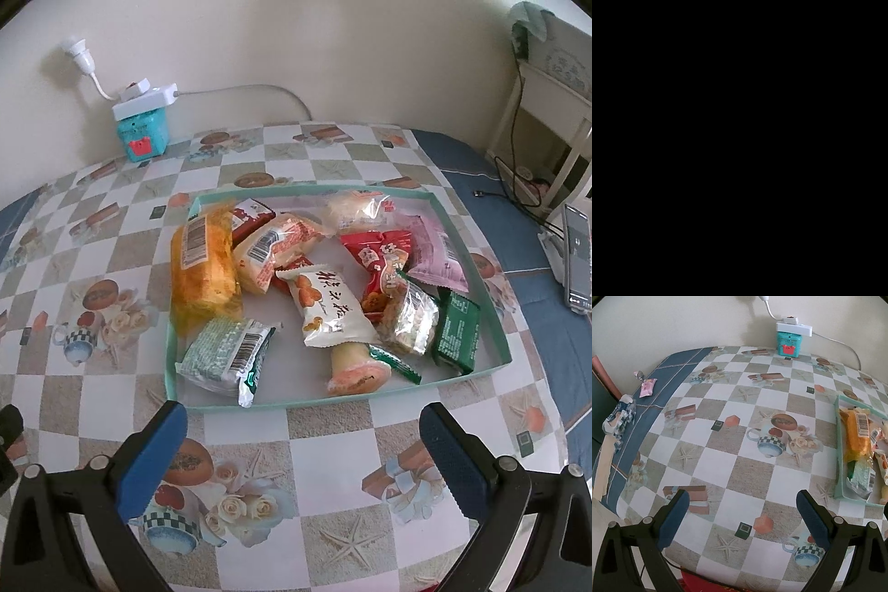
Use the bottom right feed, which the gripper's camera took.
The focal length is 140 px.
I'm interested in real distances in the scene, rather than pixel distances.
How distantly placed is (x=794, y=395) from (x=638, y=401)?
0.518 metres

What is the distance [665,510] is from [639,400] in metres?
0.500

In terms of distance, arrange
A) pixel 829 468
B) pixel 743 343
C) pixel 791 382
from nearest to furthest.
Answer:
pixel 829 468, pixel 791 382, pixel 743 343

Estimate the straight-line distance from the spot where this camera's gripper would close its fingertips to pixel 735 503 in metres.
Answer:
0.096

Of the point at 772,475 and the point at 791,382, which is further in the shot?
the point at 791,382

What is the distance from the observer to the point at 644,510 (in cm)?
21.6

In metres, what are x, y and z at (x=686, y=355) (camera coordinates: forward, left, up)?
(0.509, 0.242, 0.401)

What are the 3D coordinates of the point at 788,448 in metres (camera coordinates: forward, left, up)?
(0.241, -0.088, -0.008)

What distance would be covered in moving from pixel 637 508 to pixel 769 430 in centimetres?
32.6

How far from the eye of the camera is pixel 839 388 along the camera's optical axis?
0.992ft

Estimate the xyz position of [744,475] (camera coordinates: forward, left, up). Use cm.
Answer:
(23.0, -0.8, -5.3)

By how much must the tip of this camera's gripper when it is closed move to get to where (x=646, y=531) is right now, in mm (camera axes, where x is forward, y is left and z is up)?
(-75, 54, -5)

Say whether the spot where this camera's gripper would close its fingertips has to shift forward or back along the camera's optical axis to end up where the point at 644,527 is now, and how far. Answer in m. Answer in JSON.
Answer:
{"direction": "back", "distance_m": 0.072}

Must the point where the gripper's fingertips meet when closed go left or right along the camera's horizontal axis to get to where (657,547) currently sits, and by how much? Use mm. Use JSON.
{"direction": "left", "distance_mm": 43}

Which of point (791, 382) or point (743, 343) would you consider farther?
point (743, 343)

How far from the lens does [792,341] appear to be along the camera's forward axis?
0.336 metres

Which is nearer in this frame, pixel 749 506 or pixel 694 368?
pixel 749 506

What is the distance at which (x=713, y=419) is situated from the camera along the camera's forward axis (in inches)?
11.64

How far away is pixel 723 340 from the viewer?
471mm

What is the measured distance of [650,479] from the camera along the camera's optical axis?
0.248 m

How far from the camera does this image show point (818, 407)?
27.8 centimetres

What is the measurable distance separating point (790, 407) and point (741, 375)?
17.0 centimetres

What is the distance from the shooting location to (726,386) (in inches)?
13.62

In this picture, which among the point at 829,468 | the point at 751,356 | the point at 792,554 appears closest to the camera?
the point at 792,554

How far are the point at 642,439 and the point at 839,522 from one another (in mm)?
407

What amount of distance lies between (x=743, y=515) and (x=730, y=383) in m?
0.312

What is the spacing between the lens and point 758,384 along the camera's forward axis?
1.094 ft
